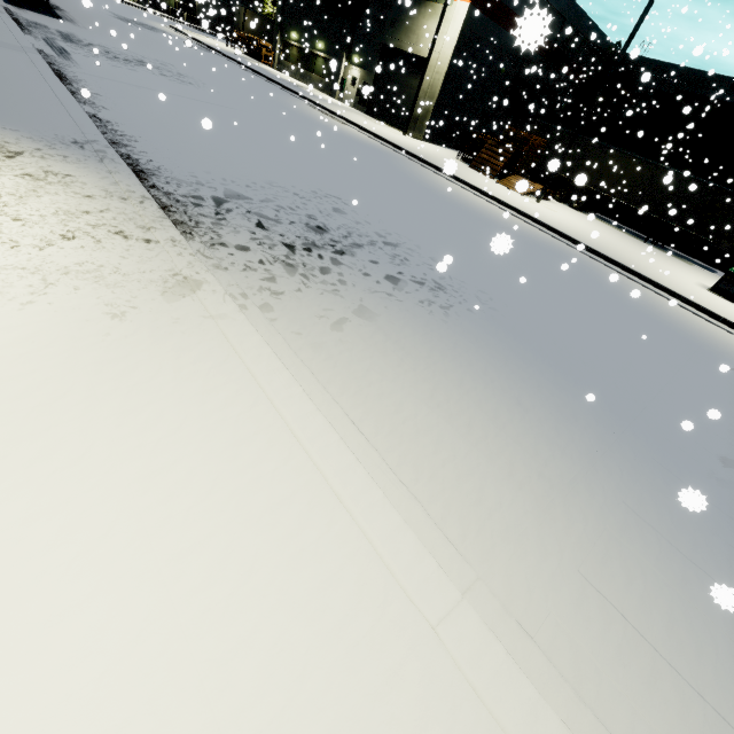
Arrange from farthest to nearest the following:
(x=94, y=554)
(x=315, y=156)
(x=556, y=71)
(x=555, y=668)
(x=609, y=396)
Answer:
(x=556, y=71)
(x=315, y=156)
(x=609, y=396)
(x=555, y=668)
(x=94, y=554)

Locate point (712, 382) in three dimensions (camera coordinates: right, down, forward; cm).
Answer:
(771, 35, 819)

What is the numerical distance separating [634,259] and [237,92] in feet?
69.0

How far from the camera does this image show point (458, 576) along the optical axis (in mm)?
2930

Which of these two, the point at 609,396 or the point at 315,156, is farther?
the point at 315,156

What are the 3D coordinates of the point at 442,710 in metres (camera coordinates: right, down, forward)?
(0.43, 1.96, 2.10)

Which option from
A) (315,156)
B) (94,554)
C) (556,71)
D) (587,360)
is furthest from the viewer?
(556,71)

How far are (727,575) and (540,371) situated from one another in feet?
10.6

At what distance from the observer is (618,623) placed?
3119 mm

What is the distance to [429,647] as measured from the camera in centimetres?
232

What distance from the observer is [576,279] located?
11359 millimetres

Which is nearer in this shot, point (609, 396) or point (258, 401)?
point (258, 401)

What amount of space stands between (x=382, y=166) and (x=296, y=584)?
16757mm

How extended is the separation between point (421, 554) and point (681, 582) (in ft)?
9.81

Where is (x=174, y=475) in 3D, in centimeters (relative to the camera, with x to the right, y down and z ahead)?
(-139, 78, 265)

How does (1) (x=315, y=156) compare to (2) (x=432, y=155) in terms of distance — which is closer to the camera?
(1) (x=315, y=156)

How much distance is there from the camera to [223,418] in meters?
3.15

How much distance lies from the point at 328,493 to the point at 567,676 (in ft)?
7.18

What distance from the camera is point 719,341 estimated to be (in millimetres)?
10984

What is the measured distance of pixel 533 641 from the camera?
2730 millimetres

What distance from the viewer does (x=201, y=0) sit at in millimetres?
4020

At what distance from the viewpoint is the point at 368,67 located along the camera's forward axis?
28.8 m

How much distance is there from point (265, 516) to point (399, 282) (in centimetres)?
540
